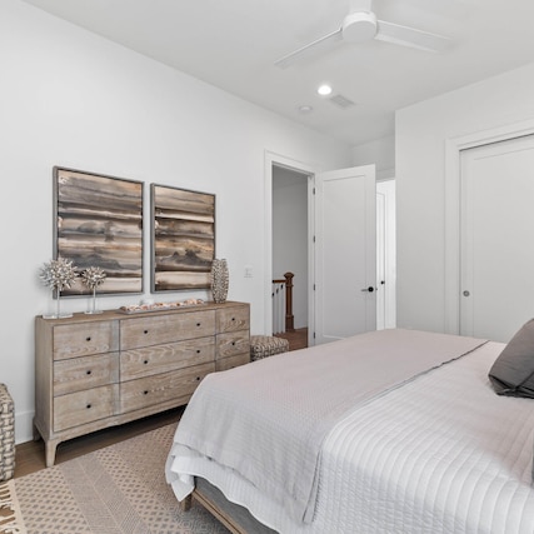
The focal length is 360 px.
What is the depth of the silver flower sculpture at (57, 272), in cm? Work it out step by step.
Edge pixels: (37, 274), (77, 274)
Physical size ≈ 25.4 cm
Size in pixels = 77 - 37 = 40 px
Distance from the camera = focal length · physical size / size in pixels = 360 · 25.4 / 40 = 228.6 cm
